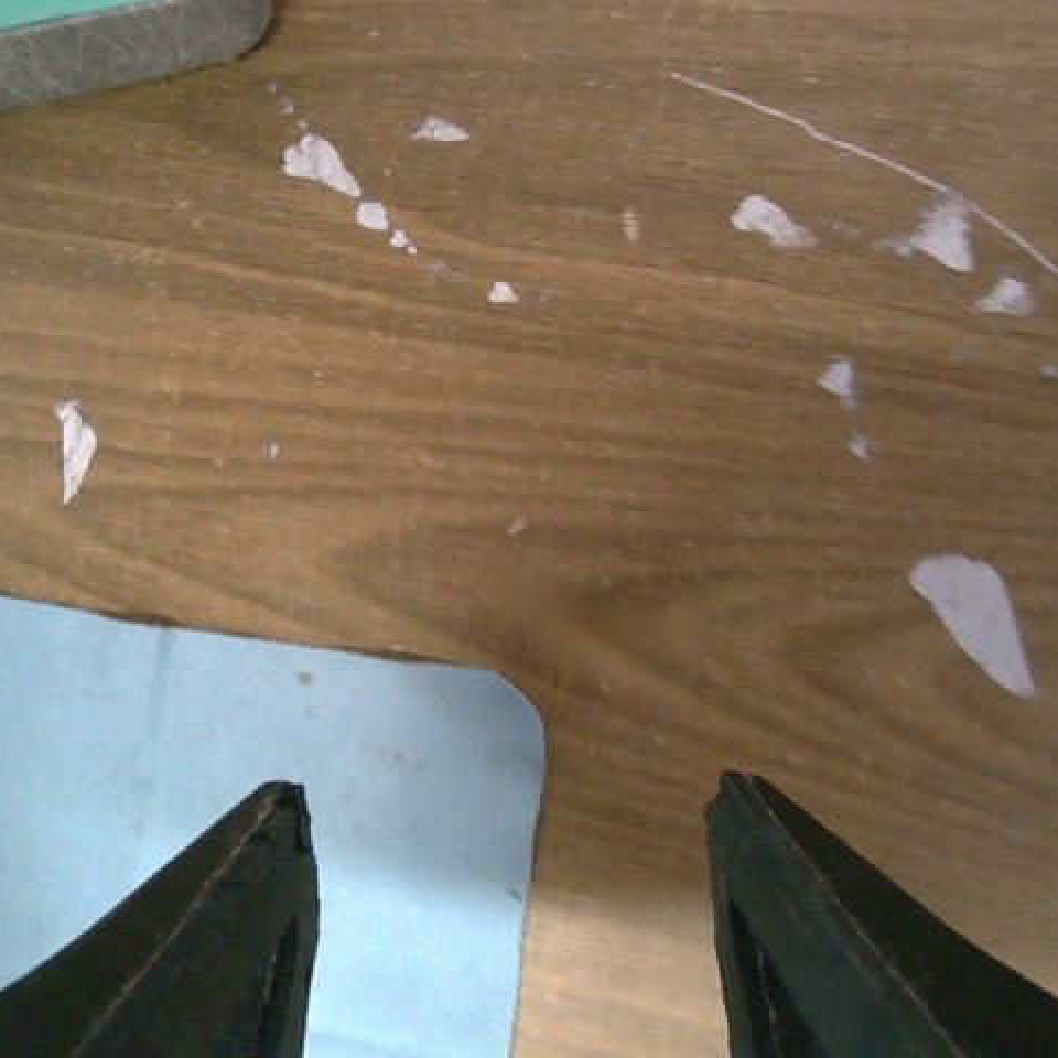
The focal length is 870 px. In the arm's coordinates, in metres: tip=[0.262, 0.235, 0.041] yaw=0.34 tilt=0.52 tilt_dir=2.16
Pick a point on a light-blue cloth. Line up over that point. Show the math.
Light-blue cloth: pixel (12, 759)
Where the gripper would land: (541, 768)
Gap right in the picture ≈ -0.085 m
Gap up in the picture ≈ -0.001 m
Picture right, in the arm's axes = (cos(yaw), sin(yaw)) = (cos(0.34), sin(0.34)) = (0.943, 0.333)
Picture up, in the arm's axes = (-sin(yaw), cos(yaw)) = (-0.333, 0.943)
Move = gap right * picture right + gap up * picture up = -0.085 * (0.943, 0.333) + (-0.001) * (-0.333, 0.943) = (-0.080, -0.029) m
Target = tip + move = (0.262, 0.235) + (-0.080, -0.029) = (0.182, 0.206) m
Distance to move = sqrt((-0.080)^2 + (-0.029)^2) = 0.085 m
Already lined up (within 0.02 m)? 0.085 >= 0.02, so no
